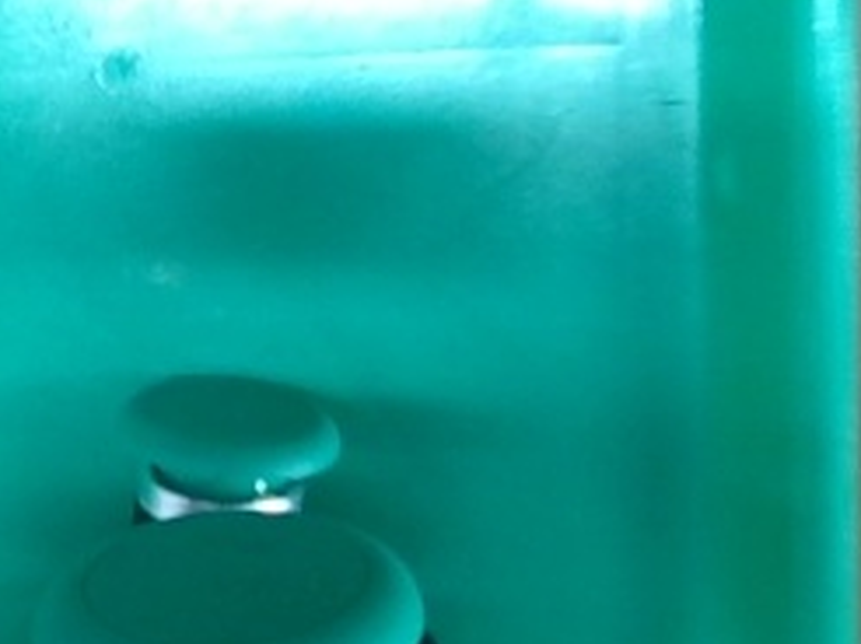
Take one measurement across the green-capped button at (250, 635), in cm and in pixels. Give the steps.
Real size ~ 3.8 cm
Edge pixels: (37, 625), (418, 643)
Apparent size = sqrt((418 - 37)**2 + (643 - 625)**2) = 381 px
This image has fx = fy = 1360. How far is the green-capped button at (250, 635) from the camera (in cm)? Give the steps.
Distance = focal length * real size / apparent size = 1360 * 3.8 / 381 = 13.6 cm
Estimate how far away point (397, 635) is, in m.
0.137
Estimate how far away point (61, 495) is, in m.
0.256
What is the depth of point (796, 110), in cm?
23.4
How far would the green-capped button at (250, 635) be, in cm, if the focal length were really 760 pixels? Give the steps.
Distance = focal length * real size / apparent size = 760 * 3.8 / 381 = 7.6 cm
